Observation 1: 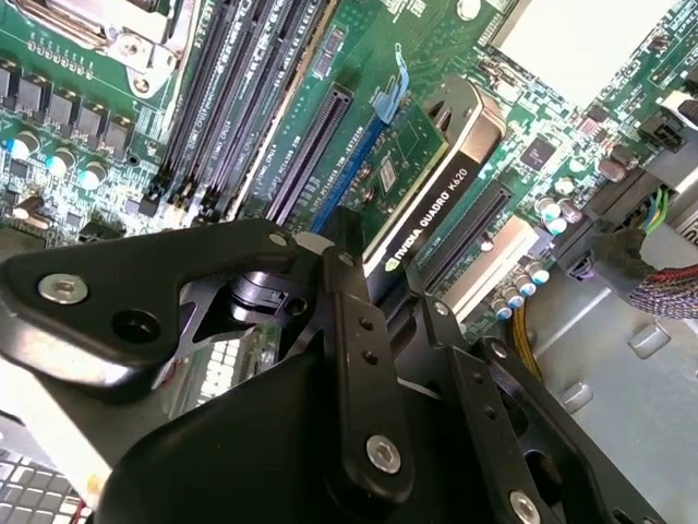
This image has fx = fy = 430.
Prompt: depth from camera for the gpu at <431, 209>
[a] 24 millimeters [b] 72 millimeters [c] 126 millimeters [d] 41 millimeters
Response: [c]

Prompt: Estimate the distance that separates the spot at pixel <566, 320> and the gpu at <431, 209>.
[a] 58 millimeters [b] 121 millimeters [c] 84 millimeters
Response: [b]

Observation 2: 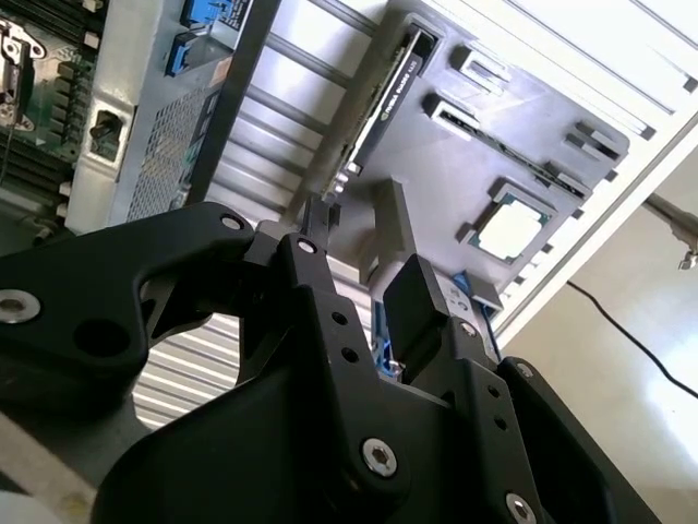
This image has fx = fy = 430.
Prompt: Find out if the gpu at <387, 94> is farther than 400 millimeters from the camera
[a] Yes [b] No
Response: [b]

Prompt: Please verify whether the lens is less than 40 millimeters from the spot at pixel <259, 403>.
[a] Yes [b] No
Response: [b]

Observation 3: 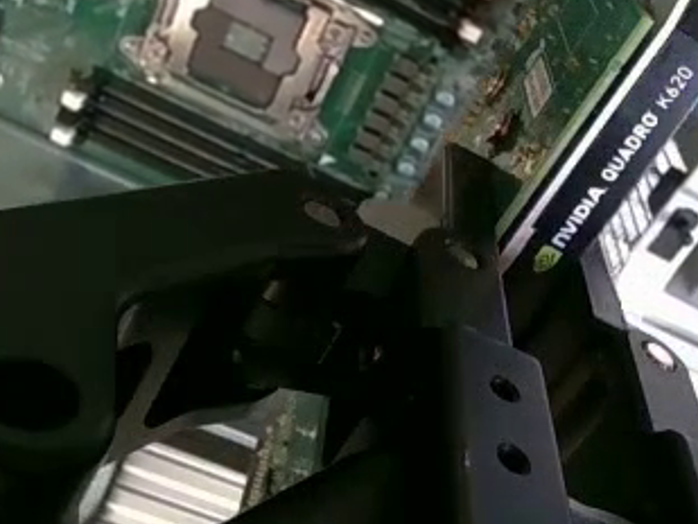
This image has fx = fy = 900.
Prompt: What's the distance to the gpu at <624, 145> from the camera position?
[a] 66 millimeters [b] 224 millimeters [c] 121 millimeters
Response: [c]

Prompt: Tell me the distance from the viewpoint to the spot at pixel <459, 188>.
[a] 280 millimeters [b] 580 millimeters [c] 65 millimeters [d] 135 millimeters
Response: [d]

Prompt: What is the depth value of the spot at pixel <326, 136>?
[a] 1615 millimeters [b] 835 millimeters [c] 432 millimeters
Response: [c]

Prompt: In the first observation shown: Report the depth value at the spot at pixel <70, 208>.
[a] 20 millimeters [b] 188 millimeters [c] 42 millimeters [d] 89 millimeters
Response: [b]

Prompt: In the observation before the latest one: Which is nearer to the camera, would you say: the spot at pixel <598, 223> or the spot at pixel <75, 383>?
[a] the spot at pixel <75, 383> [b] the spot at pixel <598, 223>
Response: [a]

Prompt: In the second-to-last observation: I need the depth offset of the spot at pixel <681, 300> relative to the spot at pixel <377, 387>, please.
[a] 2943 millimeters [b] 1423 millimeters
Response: [b]

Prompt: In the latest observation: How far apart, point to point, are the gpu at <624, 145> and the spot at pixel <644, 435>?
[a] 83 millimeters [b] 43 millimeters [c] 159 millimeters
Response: [b]

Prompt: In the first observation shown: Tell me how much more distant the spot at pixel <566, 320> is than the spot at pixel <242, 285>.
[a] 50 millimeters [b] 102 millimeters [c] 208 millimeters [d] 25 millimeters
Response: [b]

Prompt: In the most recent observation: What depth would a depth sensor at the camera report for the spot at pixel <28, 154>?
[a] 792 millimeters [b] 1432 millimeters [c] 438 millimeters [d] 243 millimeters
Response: [c]

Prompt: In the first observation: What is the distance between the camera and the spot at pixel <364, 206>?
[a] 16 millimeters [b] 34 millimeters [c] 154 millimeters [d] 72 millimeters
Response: [c]

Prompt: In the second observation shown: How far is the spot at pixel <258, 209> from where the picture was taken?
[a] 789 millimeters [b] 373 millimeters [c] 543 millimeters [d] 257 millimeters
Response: [b]

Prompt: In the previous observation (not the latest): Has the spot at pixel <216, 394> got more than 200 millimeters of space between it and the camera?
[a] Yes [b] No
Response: [a]

